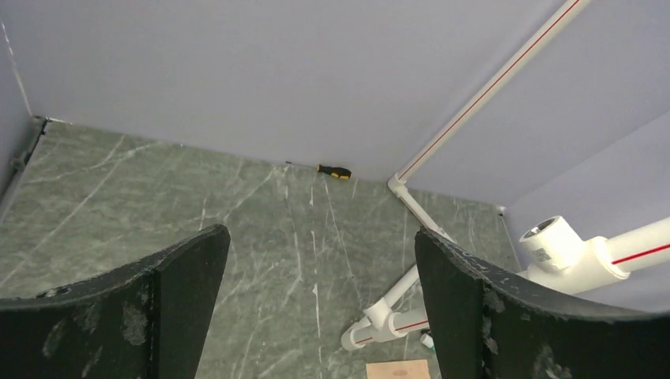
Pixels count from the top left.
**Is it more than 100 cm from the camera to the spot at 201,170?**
no

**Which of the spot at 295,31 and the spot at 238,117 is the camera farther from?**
the spot at 238,117

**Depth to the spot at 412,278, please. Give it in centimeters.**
about 72.9 cm

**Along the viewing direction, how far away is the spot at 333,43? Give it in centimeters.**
about 54.5 cm

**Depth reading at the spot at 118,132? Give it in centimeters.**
about 65.8 cm

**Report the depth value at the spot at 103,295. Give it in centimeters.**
about 7.3 cm

